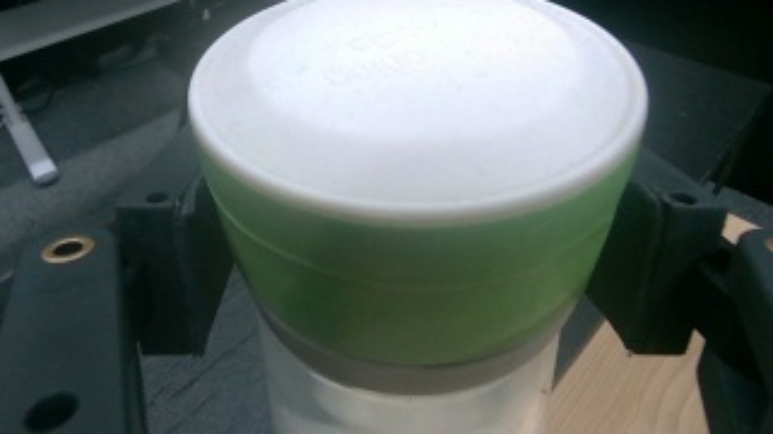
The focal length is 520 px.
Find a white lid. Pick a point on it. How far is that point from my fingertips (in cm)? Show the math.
Where the fingertips would meet: pixel (396, 179), depth ≈ 11.4 cm
White lid: pixel (420, 102), depth ≈ 7.1 cm
Ahead = object depth − fingertip depth = 7.1 − 11.4 = -4.3 cm
Right of the fingertips ≈ 0.0 cm
Down from the fingertips ≈ -1.3 cm
Total distance = √(ahead² + right² + down²) = √((-4.3)² + 0.0² + (-1.3)²) = 4.5 cm
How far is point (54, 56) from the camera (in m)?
1.978
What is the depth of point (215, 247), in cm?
8.4
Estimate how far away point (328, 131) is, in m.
0.067
